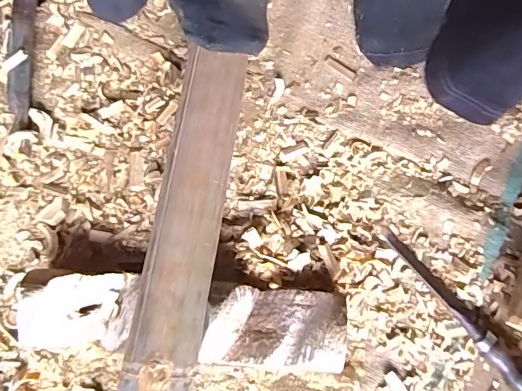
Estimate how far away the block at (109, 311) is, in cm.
45.7
